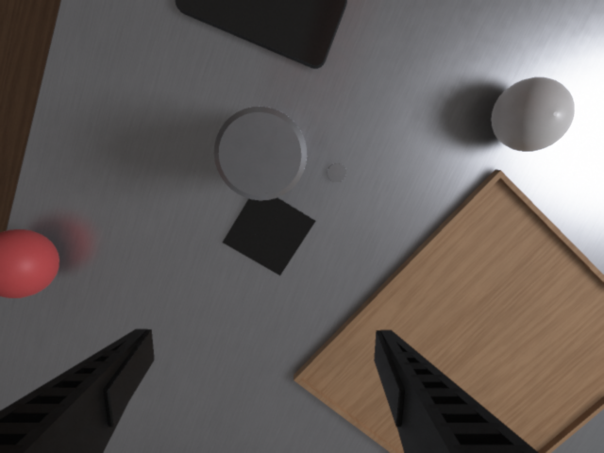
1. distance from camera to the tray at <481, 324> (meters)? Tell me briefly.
Around 0.442m.
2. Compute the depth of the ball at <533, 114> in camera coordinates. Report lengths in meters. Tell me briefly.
That's 0.328m.
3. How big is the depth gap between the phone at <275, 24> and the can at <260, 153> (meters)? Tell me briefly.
My estimate is 0.084m.
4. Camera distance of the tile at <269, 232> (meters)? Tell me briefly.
About 0.408m from the camera.
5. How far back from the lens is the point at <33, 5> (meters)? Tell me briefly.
Estimated at 1.162m.
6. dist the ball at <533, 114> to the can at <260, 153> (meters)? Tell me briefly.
Roughly 0.238m.
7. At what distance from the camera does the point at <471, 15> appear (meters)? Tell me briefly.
That's 0.366m.
